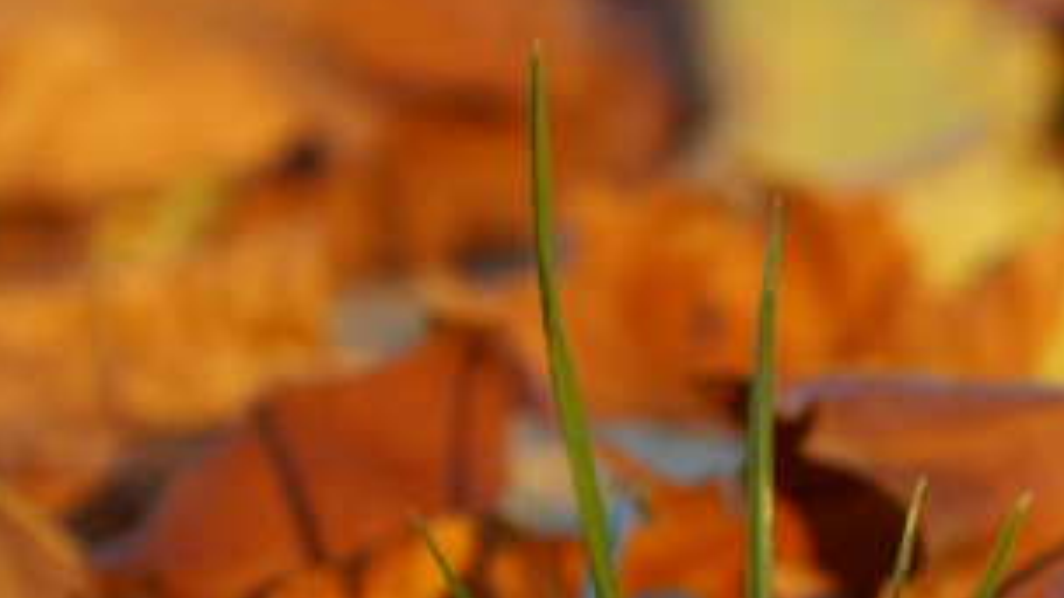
Along the viewing direction, how far away is the dry brown leaf at (323, 477), in centimetres? Leave out the unit.
41.2

Looking at this photo, what's the depth of the green grass blade at (596, 526), in centimetres? Leave out the unit.
32.1

Report the point-to-point distance between the green grass blade at (596, 526) and the dry brown leaf at (323, 477). [centimetres] Leave out the unit.
9.7

